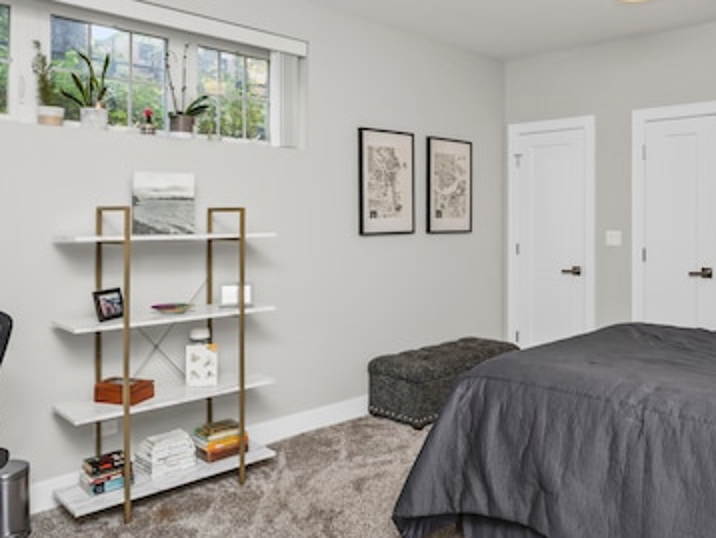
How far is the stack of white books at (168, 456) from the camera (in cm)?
305.9
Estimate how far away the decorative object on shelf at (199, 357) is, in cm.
321.7
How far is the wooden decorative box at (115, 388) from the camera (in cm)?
293.4
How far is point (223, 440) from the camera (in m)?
3.243
